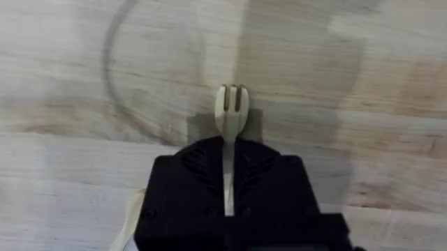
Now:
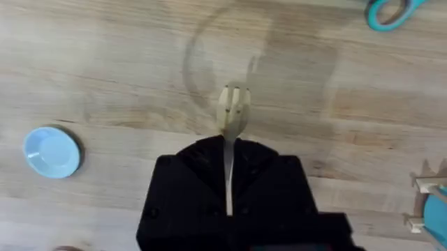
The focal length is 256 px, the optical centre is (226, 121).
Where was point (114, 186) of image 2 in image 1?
[41, 223]
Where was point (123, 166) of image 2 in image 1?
[51, 195]
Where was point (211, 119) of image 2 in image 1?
[188, 120]
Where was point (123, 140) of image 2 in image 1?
[44, 155]
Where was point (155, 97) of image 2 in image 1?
[86, 82]
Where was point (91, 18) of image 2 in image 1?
out of view
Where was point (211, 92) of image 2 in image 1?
[187, 72]
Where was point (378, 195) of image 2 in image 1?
out of view
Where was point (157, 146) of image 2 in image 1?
[101, 165]
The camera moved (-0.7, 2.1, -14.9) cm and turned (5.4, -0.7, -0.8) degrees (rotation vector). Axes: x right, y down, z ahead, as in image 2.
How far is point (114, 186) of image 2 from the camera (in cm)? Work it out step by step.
Same point in image 1: (41, 223)
Lens distortion: small
With the camera's turn undone = (41, 223) rotated by (-5.4, 0.7, 0.8) degrees = (36, 248)
Parallax in x = 36 − 114 = -78 px
Pixels from centre = 36 − 226 = -190 px
Depth = (focal length × move right − pixels from centre × move ahead) / parallax = (256 × (-0.7) − (-190) × (-14.9)) / (-78) = (-179.2 − 2831) / (-78) = -3010.2 / (-78) = 38.6 cm
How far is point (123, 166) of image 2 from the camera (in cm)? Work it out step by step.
Same point in image 1: (51, 195)
Lens distortion: small
With the camera's turn undone = (51, 195) rotated by (-5.4, 0.7, 0.8) degrees = (49, 219)
Parallax in x = 49 − 123 = -74 px
Pixels from centre = 49 − 226 = -177 px
Depth = (focal length × move right − pixels from centre × move ahead) / parallax = (256 × (-0.7) − (-177) × (-14.9)) / (-74) = (-179.2 − 2637.3) / (-74) = -2816.5 / (-74) = 38.1 cm
